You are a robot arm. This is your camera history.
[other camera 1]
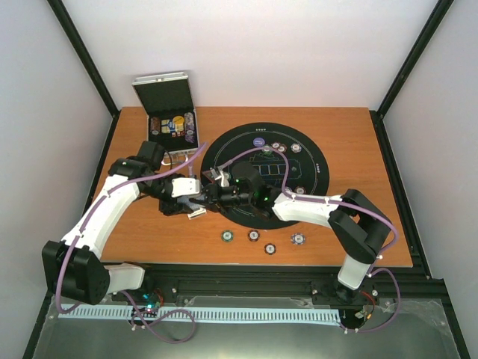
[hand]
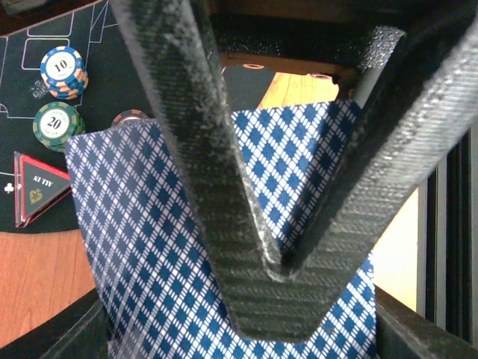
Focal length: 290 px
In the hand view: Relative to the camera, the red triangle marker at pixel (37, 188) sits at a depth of 26.1 centimetres.
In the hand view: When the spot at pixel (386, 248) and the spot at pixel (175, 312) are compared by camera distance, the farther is the spot at pixel (386, 248).
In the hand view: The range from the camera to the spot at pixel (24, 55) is 28.7 centimetres.
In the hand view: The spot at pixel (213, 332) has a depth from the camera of 6.1 centimetres.
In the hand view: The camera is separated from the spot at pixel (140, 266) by 6.3 centimetres.
